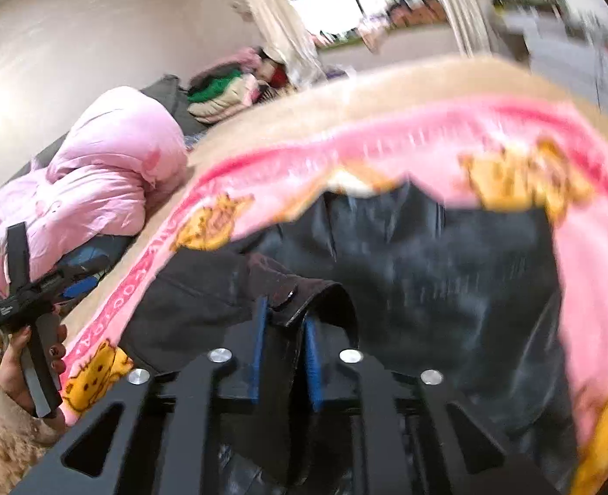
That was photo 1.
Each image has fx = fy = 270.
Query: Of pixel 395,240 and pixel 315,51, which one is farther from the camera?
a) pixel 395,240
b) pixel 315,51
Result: b) pixel 315,51
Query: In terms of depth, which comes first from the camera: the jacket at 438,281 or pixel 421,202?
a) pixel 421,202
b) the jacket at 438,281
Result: b) the jacket at 438,281
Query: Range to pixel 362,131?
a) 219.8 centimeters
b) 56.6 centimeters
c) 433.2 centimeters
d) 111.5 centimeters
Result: b) 56.6 centimeters
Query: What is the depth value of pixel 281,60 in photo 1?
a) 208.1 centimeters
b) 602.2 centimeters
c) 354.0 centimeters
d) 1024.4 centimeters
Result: a) 208.1 centimeters
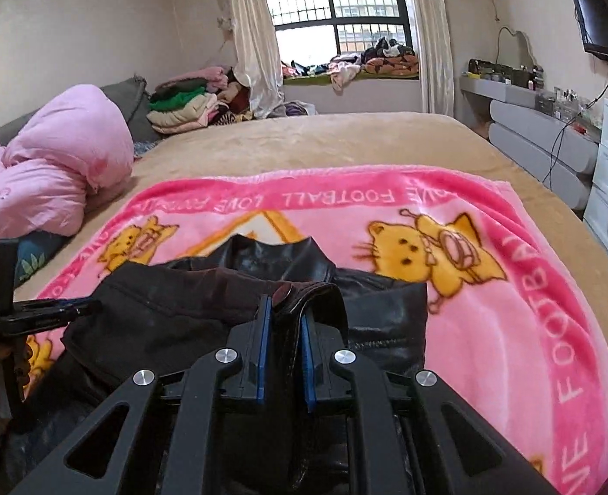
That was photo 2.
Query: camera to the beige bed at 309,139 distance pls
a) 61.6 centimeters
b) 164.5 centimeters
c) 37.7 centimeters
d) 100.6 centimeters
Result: d) 100.6 centimeters
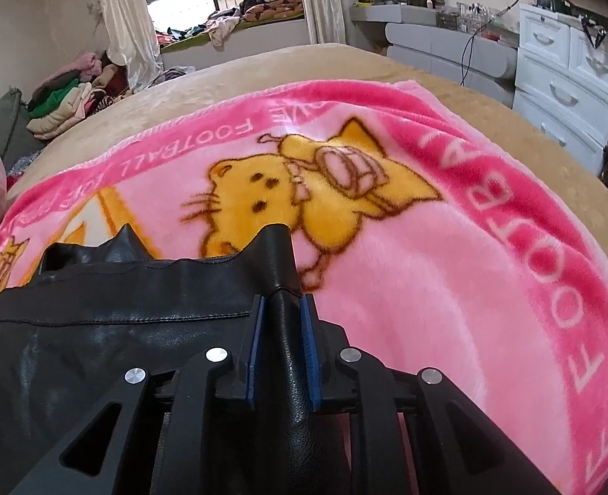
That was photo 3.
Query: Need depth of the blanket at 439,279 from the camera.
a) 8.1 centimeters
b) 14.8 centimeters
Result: b) 14.8 centimeters
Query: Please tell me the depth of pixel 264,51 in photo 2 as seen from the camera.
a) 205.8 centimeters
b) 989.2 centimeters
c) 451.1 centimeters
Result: a) 205.8 centimeters
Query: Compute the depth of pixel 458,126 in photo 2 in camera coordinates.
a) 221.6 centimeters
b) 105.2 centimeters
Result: b) 105.2 centimeters
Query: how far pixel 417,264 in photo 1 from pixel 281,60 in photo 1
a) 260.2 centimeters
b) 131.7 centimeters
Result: a) 260.2 centimeters
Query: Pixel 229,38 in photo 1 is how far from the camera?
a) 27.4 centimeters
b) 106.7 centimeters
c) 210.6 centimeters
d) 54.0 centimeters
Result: c) 210.6 centimeters
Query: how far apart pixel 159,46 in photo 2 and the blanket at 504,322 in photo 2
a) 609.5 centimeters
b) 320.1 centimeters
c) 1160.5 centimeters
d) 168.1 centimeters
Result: b) 320.1 centimeters
